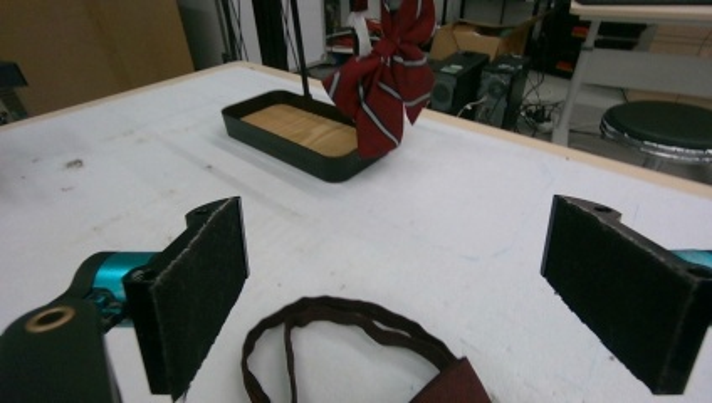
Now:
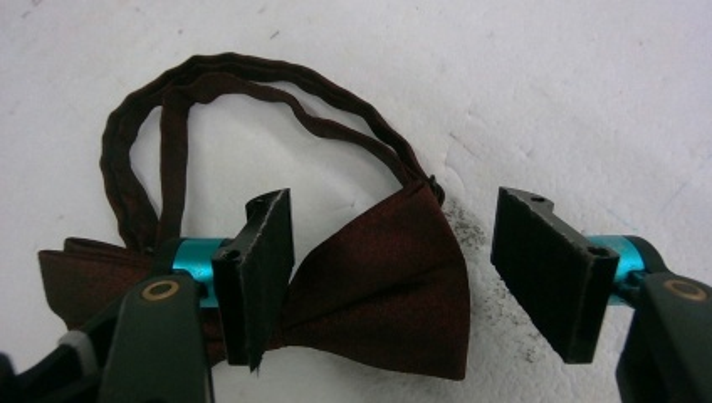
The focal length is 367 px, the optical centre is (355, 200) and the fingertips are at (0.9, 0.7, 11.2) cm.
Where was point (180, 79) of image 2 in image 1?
[294, 310]
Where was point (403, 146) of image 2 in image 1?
[440, 344]
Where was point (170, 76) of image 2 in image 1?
[287, 308]
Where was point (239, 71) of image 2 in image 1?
[330, 305]
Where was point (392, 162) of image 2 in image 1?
[434, 354]
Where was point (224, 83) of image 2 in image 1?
[323, 311]
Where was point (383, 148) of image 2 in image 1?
[428, 346]
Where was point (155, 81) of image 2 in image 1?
[277, 311]
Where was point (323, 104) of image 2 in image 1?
[383, 325]
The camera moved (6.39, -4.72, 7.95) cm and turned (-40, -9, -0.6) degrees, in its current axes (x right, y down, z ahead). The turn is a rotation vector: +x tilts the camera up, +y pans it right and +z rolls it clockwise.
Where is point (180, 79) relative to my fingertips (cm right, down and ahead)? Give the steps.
Match in image 1: (294, 310)
Lens distortion: small
Without the rotation = (294, 310) rotated by (40, 9, 0.6) degrees = (354, 41)
Disparity in x = 354 - 180 = 174 px
Pixels from centre = 354 - 355 = -1 px
Depth = (focal length * move right - pixels from centre * move ahead) / disparity = (367 * 6.39 - (-1) * 7.95) / 174 = (2345.13 - (-7.95)) / 174 = 2353.08 / 174 = 13.5 cm
Right of the camera = (x - centre x) * depth / focal length = (180 - 355) * 13.5 / 367 = -6.4 cm
Down from the camera = (y - centre y) * depth / focal length = (79 - 200) * 13.5 / 367 = -4.5 cm
From the fingertips = (right, down, depth) - fingertips = (-6.4, -4.5, 13.5) - (0.9, 0.7, 11.2) = (-7.3, -5.2, 2.3) cm
Would the fingertips close on that exact spot? no
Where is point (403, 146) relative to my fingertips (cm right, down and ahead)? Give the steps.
Match in image 1: (440, 344)
Lens distortion: small
Without the rotation = (440, 344) rotated by (40, 9, 0.6) degrees = (503, 78)
Disparity in x = 503 - 403 = 100 px
Pixels from centre = 503 - 355 = 148 px
Depth = (focal length * move right - pixels from centre * move ahead) / disparity = (367 * 6.39 - 148 * 7.95) / 100 = (2345.13 - 1176.6) / 100 = 1168.53 / 100 = 11.7 cm
Right of the camera = (x - centre x) * depth / focal length = (403 - 355) * 11.7 / 367 = 1.5 cm
Down from the camera = (y - centre y) * depth / focal length = (146 - 200) * 11.7 / 367 = -1.7 cm
From the fingertips = (right, down, depth) - fingertips = (1.5, -1.7, 11.7) - (0.9, 0.7, 11.2) = (0.6, -2.4, 0.5) cm
Would the fingertips close on that exact spot? no
